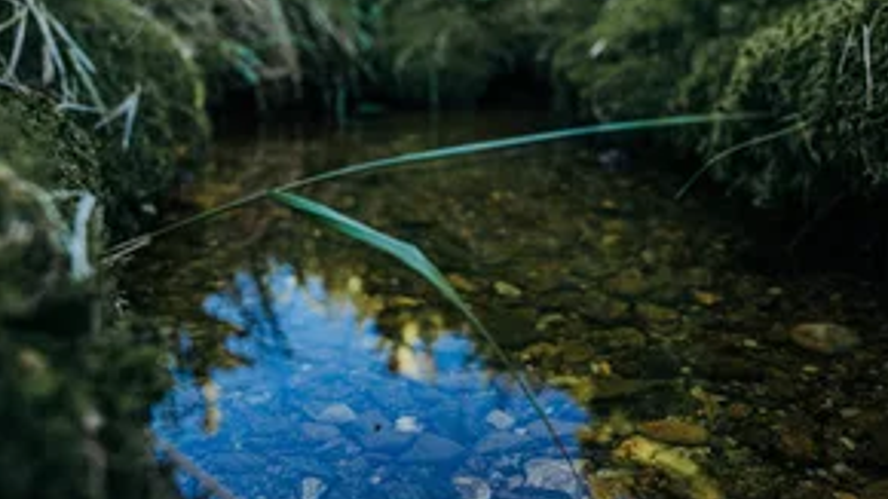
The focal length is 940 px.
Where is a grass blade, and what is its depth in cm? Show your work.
Position in the image: (430, 154)
Endpoints: (105, 258), (742, 117)
Size in pixels = √((742 - 105)² + (258 - 117)²) = 652 px
True size ≈ 34.7 cm
Depth = focal length × true size / size in pixels = 940 × 34.7 / 652 = 50.0 cm
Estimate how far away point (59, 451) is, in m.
0.277
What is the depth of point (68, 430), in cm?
28.0
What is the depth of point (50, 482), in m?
0.274
